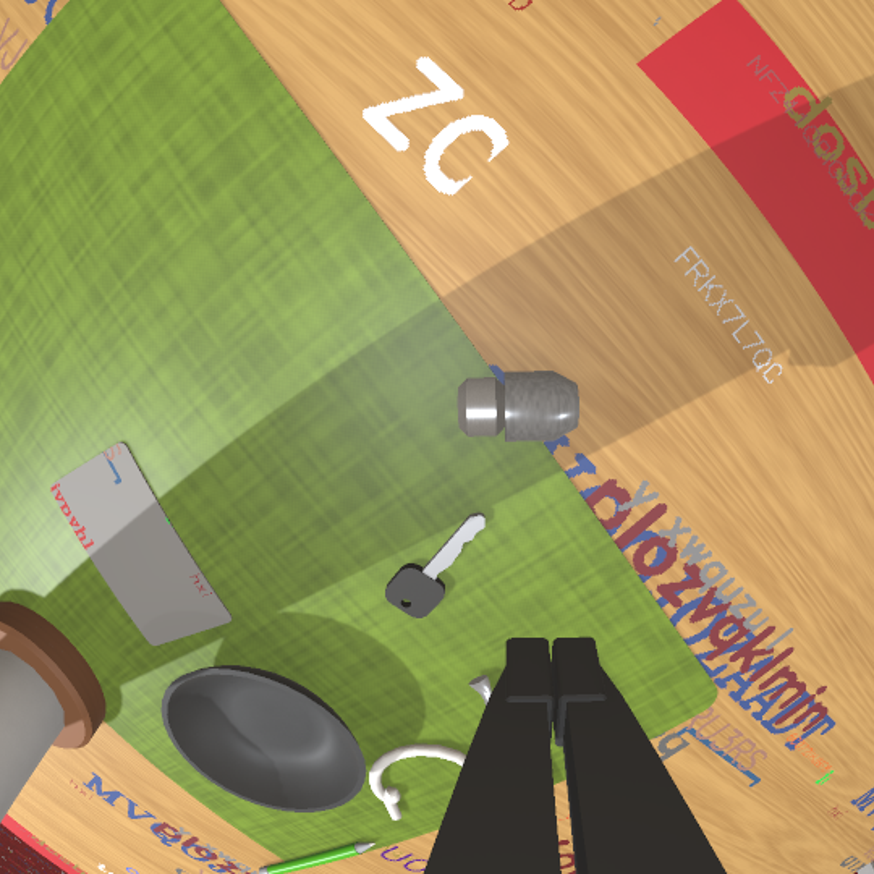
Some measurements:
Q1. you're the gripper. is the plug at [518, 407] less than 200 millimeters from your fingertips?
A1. Yes.

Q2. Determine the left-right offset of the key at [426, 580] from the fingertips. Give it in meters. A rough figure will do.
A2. Left 0.04 meters.

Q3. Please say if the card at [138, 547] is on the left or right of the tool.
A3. Left.

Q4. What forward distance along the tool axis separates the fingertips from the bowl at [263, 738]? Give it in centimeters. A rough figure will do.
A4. 8 centimeters.

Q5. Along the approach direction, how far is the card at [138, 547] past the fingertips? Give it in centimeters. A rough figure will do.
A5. 8 centimeters.

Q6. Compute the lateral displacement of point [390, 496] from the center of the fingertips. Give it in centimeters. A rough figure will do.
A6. Left 5 centimeters.

